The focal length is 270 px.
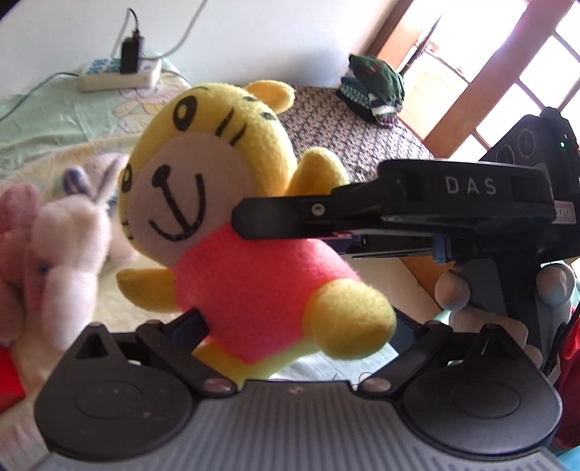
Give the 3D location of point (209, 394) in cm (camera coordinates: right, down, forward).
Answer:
(-2.2, 3.8, 5.6)

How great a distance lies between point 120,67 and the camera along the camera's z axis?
0.329 metres

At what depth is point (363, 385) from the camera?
60mm

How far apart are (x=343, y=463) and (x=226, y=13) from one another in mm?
836

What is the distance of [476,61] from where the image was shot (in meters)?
1.162

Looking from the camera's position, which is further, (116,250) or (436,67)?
(436,67)

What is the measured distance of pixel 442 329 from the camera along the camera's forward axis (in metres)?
0.088

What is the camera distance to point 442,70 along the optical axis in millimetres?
1470

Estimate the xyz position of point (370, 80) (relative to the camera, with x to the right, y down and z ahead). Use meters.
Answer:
(0.262, -0.589, 0.841)

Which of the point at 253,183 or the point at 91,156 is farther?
the point at 91,156

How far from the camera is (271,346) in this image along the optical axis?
115mm

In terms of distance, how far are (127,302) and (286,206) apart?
204 millimetres

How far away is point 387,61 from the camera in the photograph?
1052mm

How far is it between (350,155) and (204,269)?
2.283 feet

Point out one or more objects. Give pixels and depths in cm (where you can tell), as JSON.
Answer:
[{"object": "yellow tiger plush", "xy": [241, 284], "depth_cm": 11.2}, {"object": "white bunny", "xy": [77, 225]}, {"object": "folded green knit garment", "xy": [376, 90], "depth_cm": 85.0}, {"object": "dark floral-covered cushion", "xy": [348, 133], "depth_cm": 80.3}, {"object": "white power strip", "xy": [118, 77], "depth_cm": 34.6}]

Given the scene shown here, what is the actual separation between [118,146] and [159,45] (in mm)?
413

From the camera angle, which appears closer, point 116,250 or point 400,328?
point 400,328

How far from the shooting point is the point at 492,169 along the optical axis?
0.074 m
